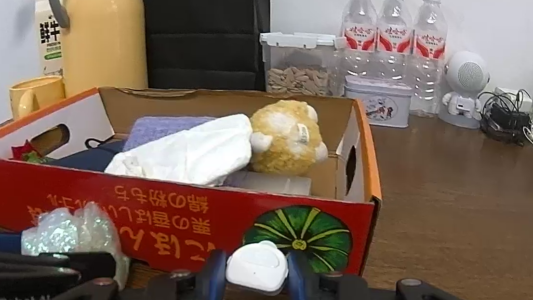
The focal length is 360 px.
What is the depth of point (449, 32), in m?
0.55
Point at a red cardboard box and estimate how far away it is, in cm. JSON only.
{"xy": [179, 211], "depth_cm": 19.4}
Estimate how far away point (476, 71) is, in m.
0.51
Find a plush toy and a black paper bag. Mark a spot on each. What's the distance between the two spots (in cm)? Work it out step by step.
Plush toy: at (287, 139), depth ≈ 23.3 cm
Black paper bag: at (203, 4), depth ≈ 53.4 cm
Difference across the image ≈ 27.5 cm
Depth difference = 53.4 - 23.3 = 30.1 cm
Distance = √(difference across the image² + depth difference²) = √(27.5² + 30.1²) = 40.8 cm
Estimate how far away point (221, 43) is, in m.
0.55
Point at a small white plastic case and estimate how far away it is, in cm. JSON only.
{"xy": [256, 266], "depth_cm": 13.5}
